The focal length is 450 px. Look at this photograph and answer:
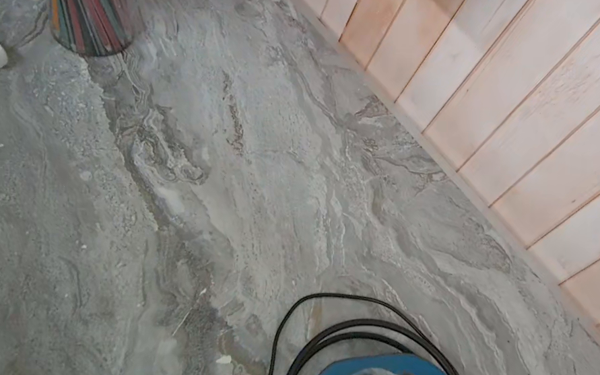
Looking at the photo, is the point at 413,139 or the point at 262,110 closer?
the point at 262,110

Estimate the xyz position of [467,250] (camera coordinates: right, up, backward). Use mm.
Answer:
(221, -77, -572)

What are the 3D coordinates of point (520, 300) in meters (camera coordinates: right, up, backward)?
(0.287, -0.138, -0.558)

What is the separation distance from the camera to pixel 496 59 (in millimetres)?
546

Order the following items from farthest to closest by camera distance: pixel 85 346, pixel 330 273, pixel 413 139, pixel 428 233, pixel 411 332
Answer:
pixel 413 139
pixel 428 233
pixel 330 273
pixel 411 332
pixel 85 346

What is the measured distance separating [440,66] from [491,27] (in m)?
0.096

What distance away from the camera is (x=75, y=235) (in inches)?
18.29

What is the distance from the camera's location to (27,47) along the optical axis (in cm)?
54.6

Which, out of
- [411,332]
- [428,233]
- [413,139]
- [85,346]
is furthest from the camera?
[413,139]

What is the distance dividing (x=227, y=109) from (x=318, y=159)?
125 millimetres

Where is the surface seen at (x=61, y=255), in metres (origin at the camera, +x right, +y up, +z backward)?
(-0.202, -0.053, -0.453)

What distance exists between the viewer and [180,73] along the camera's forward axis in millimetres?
585

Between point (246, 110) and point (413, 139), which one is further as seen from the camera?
point (413, 139)

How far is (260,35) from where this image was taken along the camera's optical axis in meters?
0.657

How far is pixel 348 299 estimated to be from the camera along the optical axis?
501 millimetres

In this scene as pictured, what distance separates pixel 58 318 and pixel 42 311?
13 mm

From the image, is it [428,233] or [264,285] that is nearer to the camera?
[264,285]

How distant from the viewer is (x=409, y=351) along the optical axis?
47.4cm

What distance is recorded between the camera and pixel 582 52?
1.524 feet

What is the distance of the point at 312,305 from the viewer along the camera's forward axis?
1.594ft

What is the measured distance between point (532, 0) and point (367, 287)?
37.1cm

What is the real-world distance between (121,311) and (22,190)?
0.143 meters

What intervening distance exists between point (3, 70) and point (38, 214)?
0.165 metres
